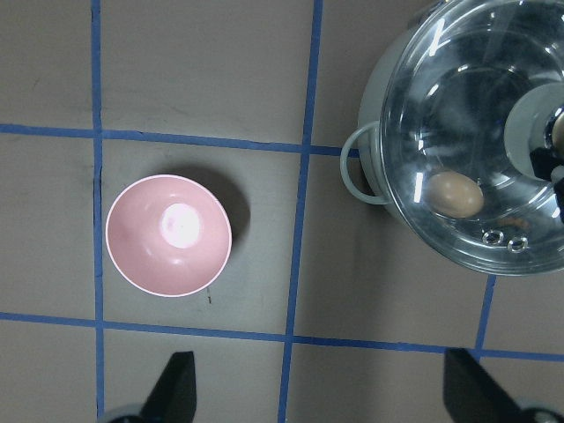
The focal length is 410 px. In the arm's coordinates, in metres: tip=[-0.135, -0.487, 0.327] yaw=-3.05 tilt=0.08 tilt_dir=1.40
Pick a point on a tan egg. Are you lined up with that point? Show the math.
Tan egg: pixel (451, 194)
Spot straight below the gripper: (300, 210)
Offset right in the picture ≈ 0.147 m
Offset up in the picture ≈ 0.030 m
Picture right, in the arm's axes = (cos(yaw), sin(yaw)) = (cos(-3.05), sin(-3.05)) = (-0.996, -0.091)
Picture up, in the arm's axes = (-sin(yaw), cos(yaw)) = (0.091, -0.996)
Move = offset right × picture right + offset up × picture up = 0.147 × (-0.996, -0.091) + 0.030 × (0.091, -0.996) = (-0.144, -0.043) m
Goal = tip + move = (-0.135, -0.487) + (-0.144, -0.043) = (-0.279, -0.530) m
Distance to move = √((-0.144)² + (-0.043)²) = 0.150 m
Lined up (within 0.02 m)? 0.150 ≥ 0.02, so no
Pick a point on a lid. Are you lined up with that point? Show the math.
Lid: pixel (471, 105)
Spot straight below the gripper: (300, 210)
Offset right in the picture ≈ 0.168 m
Offset up in the picture ≈ 0.116 m
Picture right, in the arm's axes = (cos(yaw), sin(yaw)) = (cos(-3.05), sin(-3.05)) = (-0.996, -0.091)
Picture up, in the arm's axes = (-sin(yaw), cos(yaw)) = (0.091, -0.996)
Move = offset right × picture right + offset up × picture up = 0.168 × (-0.996, -0.091) + 0.116 × (0.091, -0.996) = (-0.157, -0.131) m
Goal = tip + move = (-0.135, -0.487) + (-0.157, -0.131) = (-0.292, -0.618) m
Distance to move = √((-0.157)² + (-0.131)²) = 0.204 m
Lined up (within 0.02 m)? 0.204 ≥ 0.02, so no
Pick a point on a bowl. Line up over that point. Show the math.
Bowl: pixel (167, 225)
Spot straight below the gripper: (300, 210)
Offset right in the picture ≈ -0.156 m
Offset up in the picture ≈ -0.016 m
Picture right, in the arm's axes = (cos(yaw), sin(yaw)) = (cos(-3.05), sin(-3.05)) = (-0.996, -0.091)
Picture up, in the arm's axes = (-sin(yaw), cos(yaw)) = (0.091, -0.996)
Move = offset right × picture right + offset up × picture up = -0.156 × (-0.996, -0.091) + (-0.016) × (0.091, -0.996) = (0.154, 0.030) m
Goal = tip + move = (-0.135, -0.487) + (0.154, 0.030) = (0.019, -0.457) m
Distance to move = √(0.154² + 0.030²) = 0.157 m
Lined up to begin with (within 0.02 m)? 0.157 ≥ 0.02, so no
